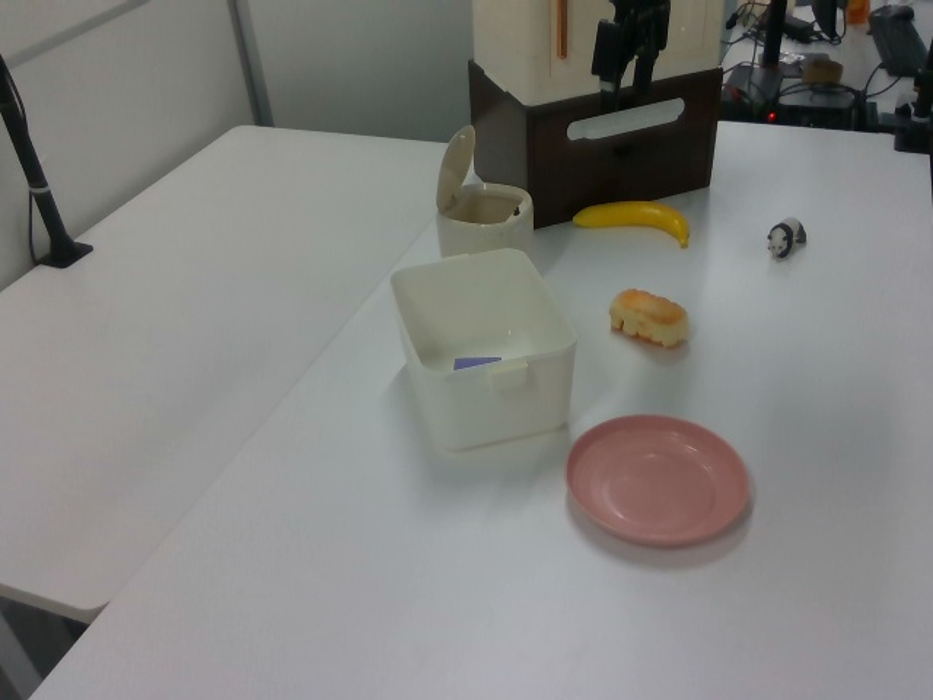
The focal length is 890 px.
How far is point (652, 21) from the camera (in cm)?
103.7
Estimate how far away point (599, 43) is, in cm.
99.8
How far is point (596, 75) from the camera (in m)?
1.015
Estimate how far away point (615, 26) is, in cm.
98.3
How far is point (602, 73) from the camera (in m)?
1.010
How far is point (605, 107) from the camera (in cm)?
104.8
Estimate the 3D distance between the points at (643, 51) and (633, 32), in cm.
8.2
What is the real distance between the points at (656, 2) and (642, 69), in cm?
12.1
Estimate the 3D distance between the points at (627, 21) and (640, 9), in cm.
1.9
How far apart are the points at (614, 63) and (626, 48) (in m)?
0.041
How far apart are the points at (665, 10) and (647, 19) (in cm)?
4.7
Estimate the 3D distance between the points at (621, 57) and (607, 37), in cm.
3.9
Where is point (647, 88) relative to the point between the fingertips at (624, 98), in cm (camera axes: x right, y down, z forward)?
3.3, -1.9, 2.3
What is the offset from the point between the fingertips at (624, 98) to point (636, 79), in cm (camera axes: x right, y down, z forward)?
1.9, -3.1, 2.6
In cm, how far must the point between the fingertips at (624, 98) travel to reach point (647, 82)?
4.6
